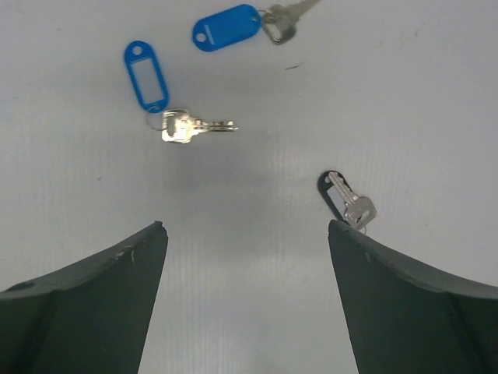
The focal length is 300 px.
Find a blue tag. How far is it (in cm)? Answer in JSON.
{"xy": [227, 27], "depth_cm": 20.7}
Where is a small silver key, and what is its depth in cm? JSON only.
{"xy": [360, 212], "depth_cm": 23.9}
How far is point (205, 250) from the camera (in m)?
0.23
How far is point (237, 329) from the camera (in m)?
0.25
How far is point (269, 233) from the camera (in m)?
0.24
